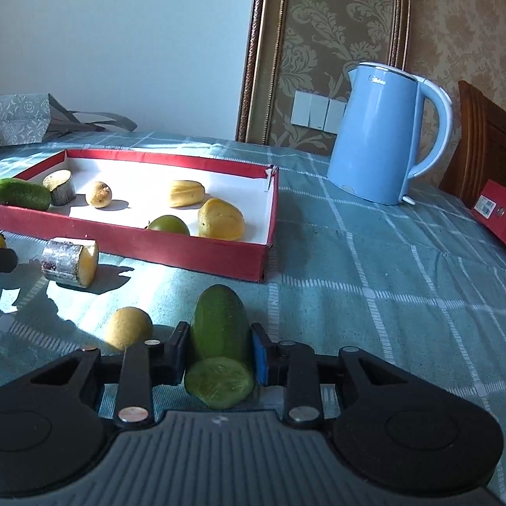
Q: A laser rangefinder at the camera fires one pulse that strikes both the cut stub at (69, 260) and the small tan fruit at (183, 192). Does the reflection off the cut stub come back earlier?
A: yes
Q: To set a cup at the far left of the pair in the image, next to which object should it go, the blue kettle or the small tan fruit at (183, 192)?
A: the small tan fruit
Q: Suppose a toss meant for the small tan fruit at (183, 192) hit the blue kettle instead. Did it go wide to the left or right of the target, as seen by the camera?
A: right
Q: If each object's y is its pixel distance from the top edge of the image, which is nearer zero, the blue kettle or the cut stub?
A: the blue kettle
